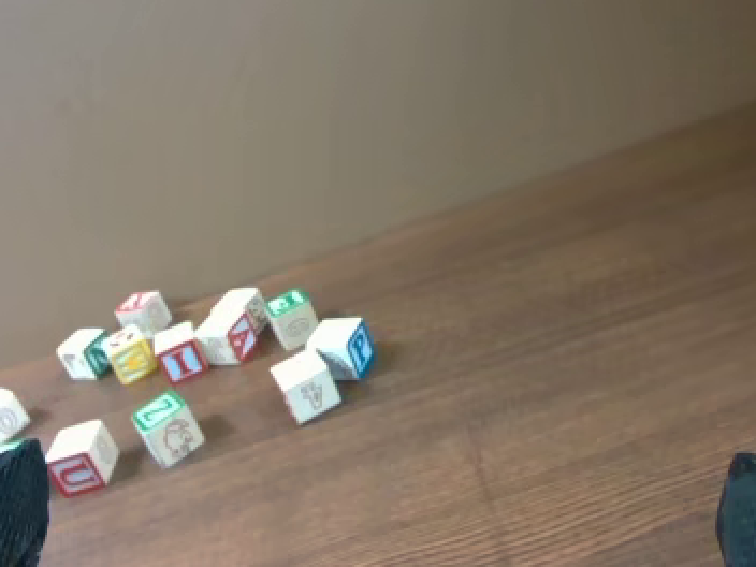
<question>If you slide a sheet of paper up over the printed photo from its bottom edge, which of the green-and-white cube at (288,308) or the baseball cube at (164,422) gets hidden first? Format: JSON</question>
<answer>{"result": "the baseball cube"}</answer>
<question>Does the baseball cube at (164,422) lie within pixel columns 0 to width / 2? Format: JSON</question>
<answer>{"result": "yes"}</answer>
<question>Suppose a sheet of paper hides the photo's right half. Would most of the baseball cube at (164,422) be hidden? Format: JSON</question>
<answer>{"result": "no"}</answer>
